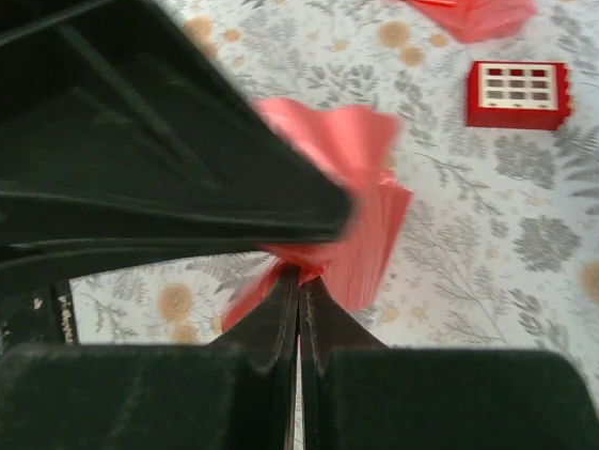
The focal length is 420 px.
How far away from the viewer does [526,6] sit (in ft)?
1.516

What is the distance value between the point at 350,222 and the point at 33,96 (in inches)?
3.07

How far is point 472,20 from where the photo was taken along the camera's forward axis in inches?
19.48

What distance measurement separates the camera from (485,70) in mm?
444

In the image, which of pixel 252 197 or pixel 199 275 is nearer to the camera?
pixel 252 197

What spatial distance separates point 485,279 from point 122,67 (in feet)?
1.291

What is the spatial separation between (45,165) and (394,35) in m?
0.511

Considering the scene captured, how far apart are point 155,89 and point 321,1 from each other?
1.699 ft

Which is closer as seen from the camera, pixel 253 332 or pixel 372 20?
pixel 253 332

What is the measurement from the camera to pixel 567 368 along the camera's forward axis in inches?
1.31

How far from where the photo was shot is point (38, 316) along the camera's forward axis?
1.563ft

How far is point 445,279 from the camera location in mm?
417

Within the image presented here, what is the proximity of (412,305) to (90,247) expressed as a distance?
1.205 feet

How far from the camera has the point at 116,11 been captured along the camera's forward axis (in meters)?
0.099

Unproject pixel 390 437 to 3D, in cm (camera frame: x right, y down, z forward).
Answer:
(0.6, 1.5, 3.0)

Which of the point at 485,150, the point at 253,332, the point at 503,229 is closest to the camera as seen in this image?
the point at 253,332

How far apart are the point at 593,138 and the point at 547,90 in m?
0.074

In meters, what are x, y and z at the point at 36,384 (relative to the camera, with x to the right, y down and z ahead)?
(-0.020, 0.012, 0.033)

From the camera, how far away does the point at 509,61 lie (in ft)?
1.575

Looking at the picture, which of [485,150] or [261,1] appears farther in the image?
[261,1]

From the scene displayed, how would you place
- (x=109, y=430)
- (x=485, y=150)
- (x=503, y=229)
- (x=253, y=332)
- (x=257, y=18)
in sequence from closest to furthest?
1. (x=109, y=430)
2. (x=253, y=332)
3. (x=503, y=229)
4. (x=485, y=150)
5. (x=257, y=18)

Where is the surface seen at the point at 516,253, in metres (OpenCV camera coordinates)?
(0.216, 0.029, 0.415)

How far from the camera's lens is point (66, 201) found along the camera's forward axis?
0.259ft
